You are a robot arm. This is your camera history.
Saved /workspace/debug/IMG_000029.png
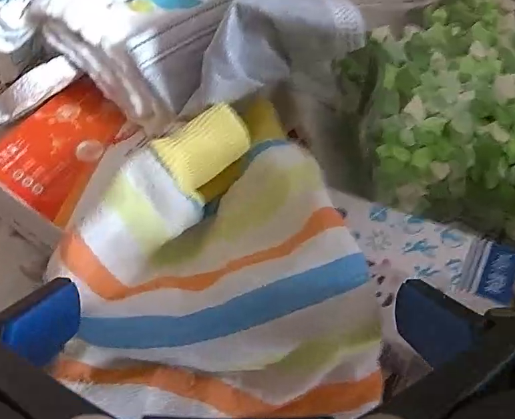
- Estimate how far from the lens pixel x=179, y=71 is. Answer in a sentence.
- The estimated depth of pixel x=179, y=71 from the camera is 0.198 m.
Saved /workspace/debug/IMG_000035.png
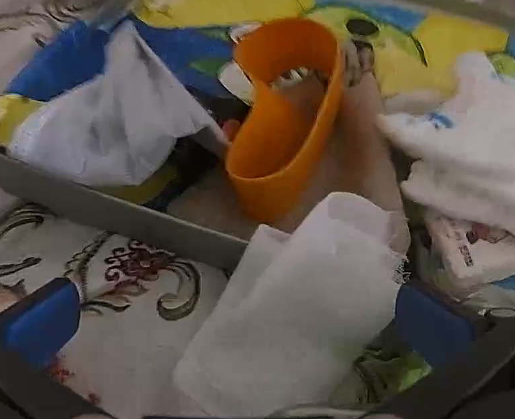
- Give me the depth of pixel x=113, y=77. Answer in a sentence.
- In this image, the depth of pixel x=113, y=77 is roughly 0.217 m.
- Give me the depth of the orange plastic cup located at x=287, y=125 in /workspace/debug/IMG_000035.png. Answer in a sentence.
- The camera's distance to the orange plastic cup located at x=287, y=125 in /workspace/debug/IMG_000035.png comes out to 0.216 m.
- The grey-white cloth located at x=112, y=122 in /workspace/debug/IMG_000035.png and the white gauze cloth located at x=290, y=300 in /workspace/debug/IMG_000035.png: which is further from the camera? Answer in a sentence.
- Between the grey-white cloth located at x=112, y=122 in /workspace/debug/IMG_000035.png and the white gauze cloth located at x=290, y=300 in /workspace/debug/IMG_000035.png, the more distant from the lens is the grey-white cloth.
